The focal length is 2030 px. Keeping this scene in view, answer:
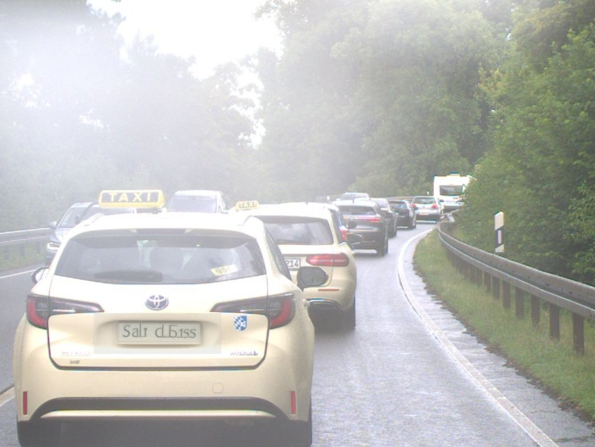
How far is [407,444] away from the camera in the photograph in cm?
1267

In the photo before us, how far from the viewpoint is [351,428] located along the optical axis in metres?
13.4

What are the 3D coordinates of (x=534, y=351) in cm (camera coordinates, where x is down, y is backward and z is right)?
(119, -1889, 221)

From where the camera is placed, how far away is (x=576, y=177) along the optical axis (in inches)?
1153

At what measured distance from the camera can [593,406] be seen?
14.7 metres

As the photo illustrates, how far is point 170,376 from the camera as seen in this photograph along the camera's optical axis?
11058mm

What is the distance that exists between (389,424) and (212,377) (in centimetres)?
297

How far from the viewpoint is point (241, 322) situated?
11129 millimetres

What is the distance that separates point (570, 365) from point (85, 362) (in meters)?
7.14

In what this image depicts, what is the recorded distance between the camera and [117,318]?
36.3ft

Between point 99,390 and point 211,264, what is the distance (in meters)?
2.17

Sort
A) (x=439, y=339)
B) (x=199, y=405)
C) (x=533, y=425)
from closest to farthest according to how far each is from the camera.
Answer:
(x=199, y=405) < (x=533, y=425) < (x=439, y=339)

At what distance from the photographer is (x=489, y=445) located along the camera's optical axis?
12.7 meters

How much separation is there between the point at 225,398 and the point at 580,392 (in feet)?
17.2

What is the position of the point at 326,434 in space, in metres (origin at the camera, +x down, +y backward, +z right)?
(1.17, -11.30, 0.16)

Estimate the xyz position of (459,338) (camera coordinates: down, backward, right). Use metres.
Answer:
(1.27, -22.45, 1.79)

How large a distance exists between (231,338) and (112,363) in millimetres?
662

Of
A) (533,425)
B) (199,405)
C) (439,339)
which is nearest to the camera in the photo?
(199,405)

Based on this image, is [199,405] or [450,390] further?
[450,390]

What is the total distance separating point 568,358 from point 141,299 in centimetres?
748

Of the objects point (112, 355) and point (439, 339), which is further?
point (439, 339)

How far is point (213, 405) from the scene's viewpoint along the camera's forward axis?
36.3ft
